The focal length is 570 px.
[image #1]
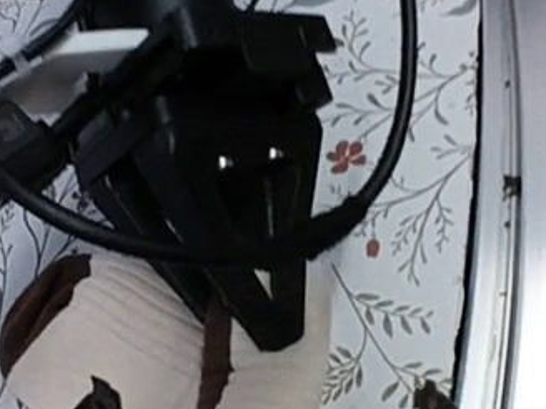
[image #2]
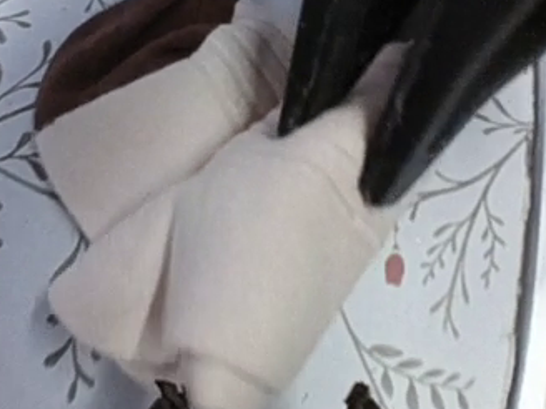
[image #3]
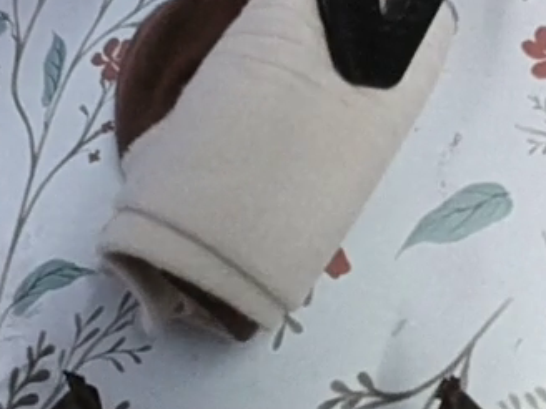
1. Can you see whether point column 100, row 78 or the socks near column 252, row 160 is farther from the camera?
point column 100, row 78
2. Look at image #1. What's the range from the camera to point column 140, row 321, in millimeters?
222
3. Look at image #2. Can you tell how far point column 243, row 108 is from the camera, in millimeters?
133
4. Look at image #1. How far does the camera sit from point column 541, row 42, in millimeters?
263
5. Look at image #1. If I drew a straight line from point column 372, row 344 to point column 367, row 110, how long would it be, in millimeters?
115
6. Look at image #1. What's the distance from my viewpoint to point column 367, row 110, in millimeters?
265
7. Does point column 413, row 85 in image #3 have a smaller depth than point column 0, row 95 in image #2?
Yes
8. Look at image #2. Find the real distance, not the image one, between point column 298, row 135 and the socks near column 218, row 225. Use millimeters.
24
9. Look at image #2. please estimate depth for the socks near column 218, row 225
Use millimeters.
102
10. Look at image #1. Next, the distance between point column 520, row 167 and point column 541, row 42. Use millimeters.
82
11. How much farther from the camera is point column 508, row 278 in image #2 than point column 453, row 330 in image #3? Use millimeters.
22
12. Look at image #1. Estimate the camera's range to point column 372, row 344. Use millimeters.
202
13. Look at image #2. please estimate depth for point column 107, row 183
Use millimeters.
131
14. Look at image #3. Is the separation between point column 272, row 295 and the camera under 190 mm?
Yes
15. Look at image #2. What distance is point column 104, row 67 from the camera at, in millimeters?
134
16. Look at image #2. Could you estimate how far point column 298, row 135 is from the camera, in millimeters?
110
